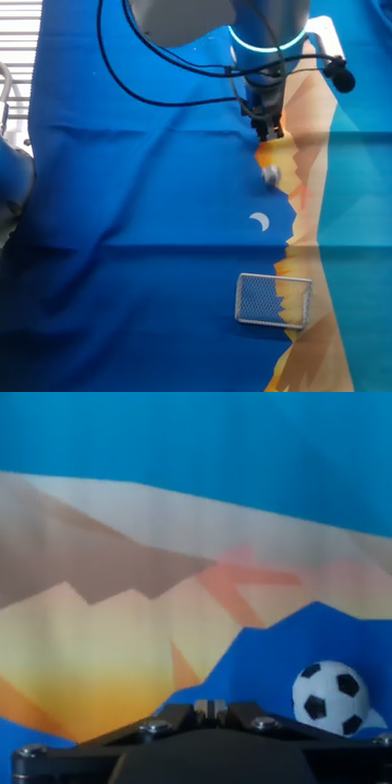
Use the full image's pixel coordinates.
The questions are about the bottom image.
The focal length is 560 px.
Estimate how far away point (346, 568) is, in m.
0.282
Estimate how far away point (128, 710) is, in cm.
28.1
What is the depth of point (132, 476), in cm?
28.8
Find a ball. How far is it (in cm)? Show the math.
Position in the image: (330, 697)
Edges: (294, 684), (369, 708)
Size in pixels = √((369 − 294)² + (708 − 684)²) = 79 px
Physical size ≈ 3.4 cm
Depth = focal length × physical size / size in pixels = 560 × 3.4 / 79 = 24.1 cm
